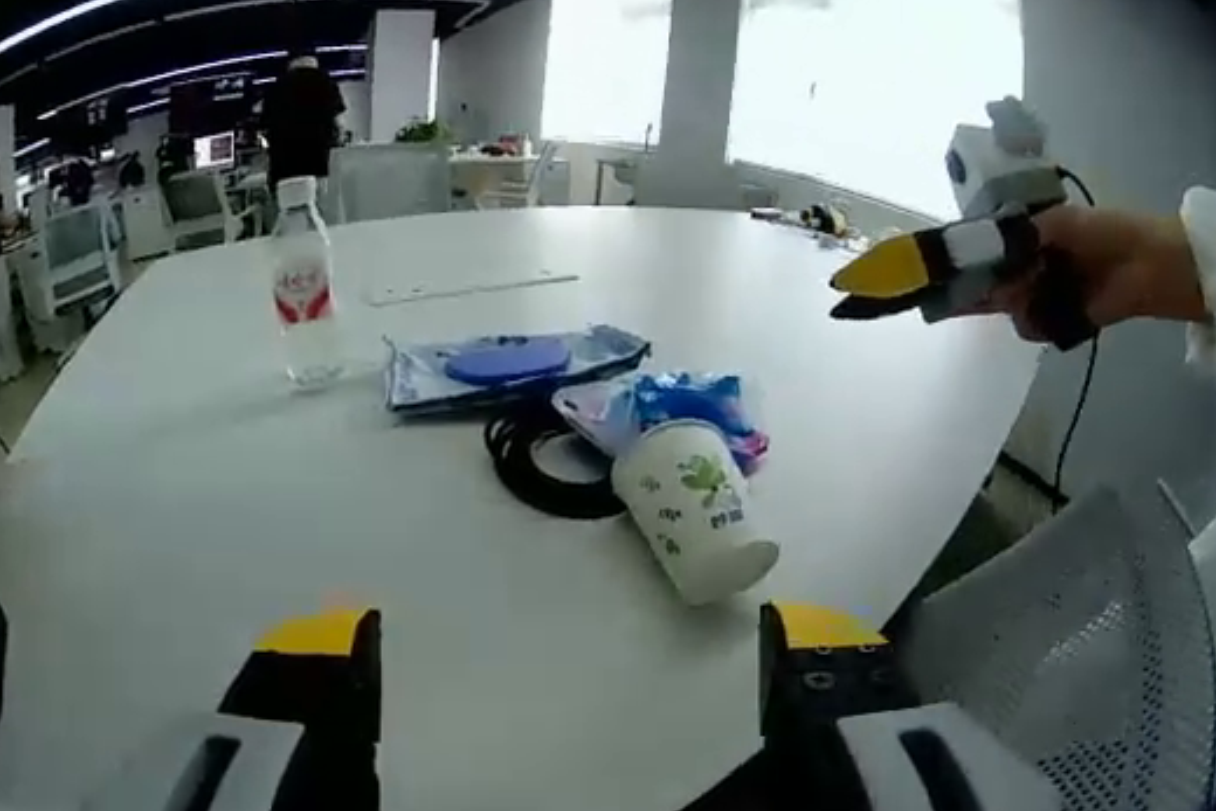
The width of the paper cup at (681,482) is 55 mm.
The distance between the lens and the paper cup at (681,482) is 232 mm.
